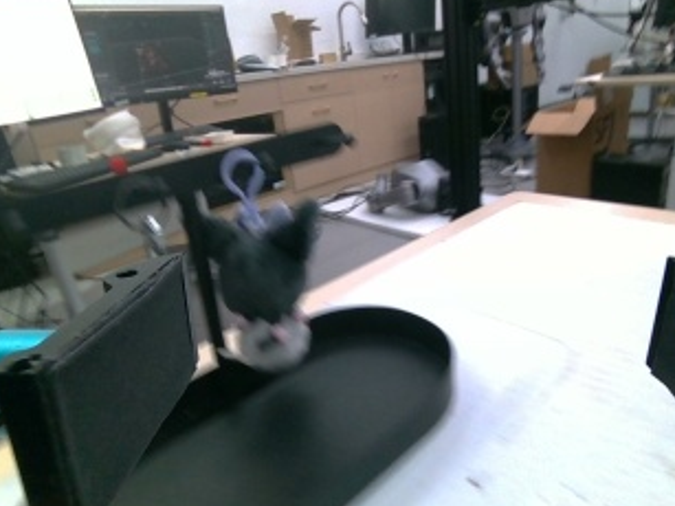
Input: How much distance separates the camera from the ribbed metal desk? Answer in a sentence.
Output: I don't see any ribbed metal desk in this image.
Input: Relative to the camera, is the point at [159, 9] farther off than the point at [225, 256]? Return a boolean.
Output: True
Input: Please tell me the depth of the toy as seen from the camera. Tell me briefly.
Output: Looks like 12.5 inches.
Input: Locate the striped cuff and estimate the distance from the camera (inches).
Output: I don't see a striped cuff.
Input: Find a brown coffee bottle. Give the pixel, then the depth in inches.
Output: There isn't a brown coffee bottle in this view.
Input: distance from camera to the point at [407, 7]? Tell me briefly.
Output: Around 134.8 inches.
